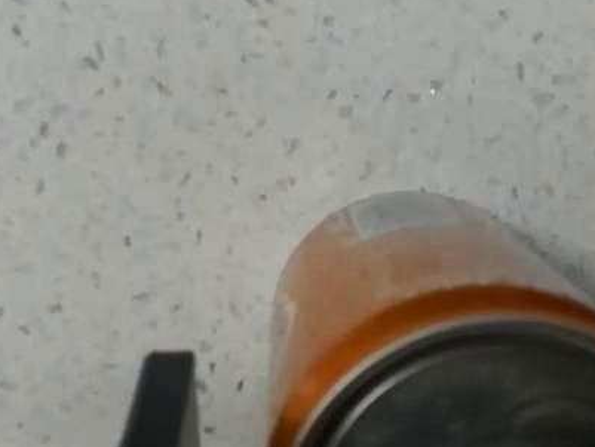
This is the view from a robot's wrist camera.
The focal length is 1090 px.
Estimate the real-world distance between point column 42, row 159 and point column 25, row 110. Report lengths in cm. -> 1.1 cm
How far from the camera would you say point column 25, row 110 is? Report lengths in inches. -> 8.9 in
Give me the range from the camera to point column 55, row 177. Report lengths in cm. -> 22.8 cm
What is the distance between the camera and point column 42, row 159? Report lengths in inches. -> 9.0 in
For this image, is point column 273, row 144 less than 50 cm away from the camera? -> Yep
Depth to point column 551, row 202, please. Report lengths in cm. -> 23.2 cm
